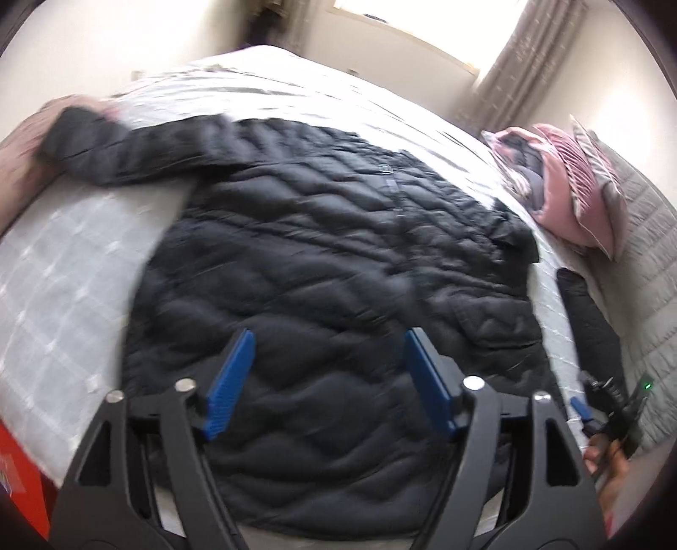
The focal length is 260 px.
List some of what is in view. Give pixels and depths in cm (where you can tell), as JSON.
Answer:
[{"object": "grey bedspread", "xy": [54, 296]}, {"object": "black quilted jacket", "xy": [339, 270], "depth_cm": 25.9}]

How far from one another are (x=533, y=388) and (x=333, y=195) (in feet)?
1.254

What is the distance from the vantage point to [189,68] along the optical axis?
64.1 cm

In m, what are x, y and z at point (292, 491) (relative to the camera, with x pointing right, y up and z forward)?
(-0.026, -0.168, 0.145)

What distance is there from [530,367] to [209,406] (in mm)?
376

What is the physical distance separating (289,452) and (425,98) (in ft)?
8.042

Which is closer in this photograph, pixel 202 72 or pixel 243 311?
pixel 243 311

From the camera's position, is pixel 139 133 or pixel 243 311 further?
pixel 139 133

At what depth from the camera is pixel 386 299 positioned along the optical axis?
0.256 m

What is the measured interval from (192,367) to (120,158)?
0.367 m

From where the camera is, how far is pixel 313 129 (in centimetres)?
48.0

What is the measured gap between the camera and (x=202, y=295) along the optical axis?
0.214 metres

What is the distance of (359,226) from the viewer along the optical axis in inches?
12.35

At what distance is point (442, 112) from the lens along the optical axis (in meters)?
1.821

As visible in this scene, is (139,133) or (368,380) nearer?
(368,380)

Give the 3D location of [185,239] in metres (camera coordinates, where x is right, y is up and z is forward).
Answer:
(-0.147, 0.033, 0.242)

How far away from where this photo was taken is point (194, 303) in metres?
0.207

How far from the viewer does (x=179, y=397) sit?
65 millimetres
